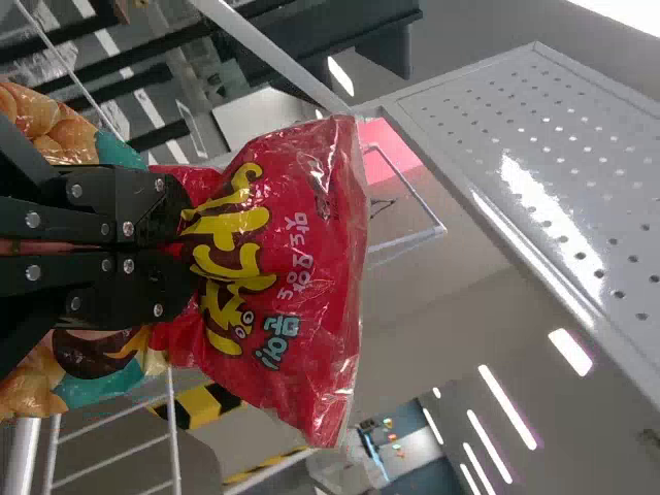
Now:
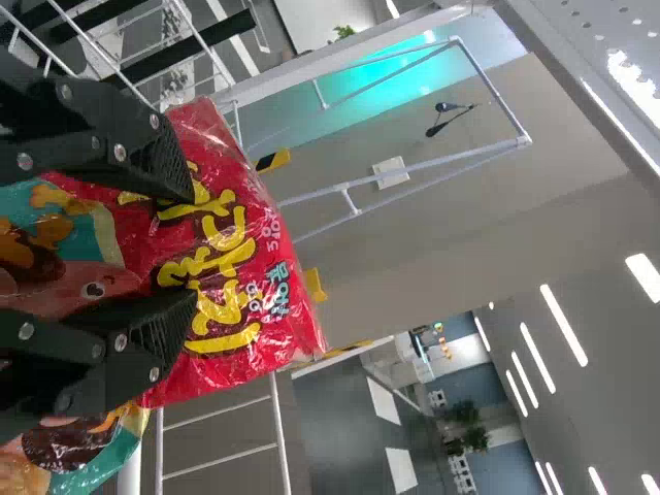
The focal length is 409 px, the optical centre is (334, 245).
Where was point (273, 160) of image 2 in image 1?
hidden
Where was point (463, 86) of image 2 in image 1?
[384, 184]
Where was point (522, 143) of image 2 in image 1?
[439, 232]
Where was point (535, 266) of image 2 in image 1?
[464, 350]
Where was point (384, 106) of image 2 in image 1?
hidden
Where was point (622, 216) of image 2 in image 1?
[535, 294]
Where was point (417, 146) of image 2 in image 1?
hidden
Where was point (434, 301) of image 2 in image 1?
[376, 391]
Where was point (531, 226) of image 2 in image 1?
[457, 308]
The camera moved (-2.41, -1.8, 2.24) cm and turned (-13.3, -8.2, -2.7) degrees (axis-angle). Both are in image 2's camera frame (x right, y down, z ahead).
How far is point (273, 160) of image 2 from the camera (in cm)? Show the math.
Same point in image 1: hidden, so can't triangulate
Depth by eye ≈ 178.5 cm
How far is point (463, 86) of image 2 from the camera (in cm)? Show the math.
Same point in image 1: (384, 184)
Lens distortion: small
Without the rotation = (384, 184) rotated by (13.3, 8.2, 2.7) degrees = (456, 82)
Shift in x = 456 - 463 = -7 px, too small to triangulate
Depth by eye ≈ 164.5 cm
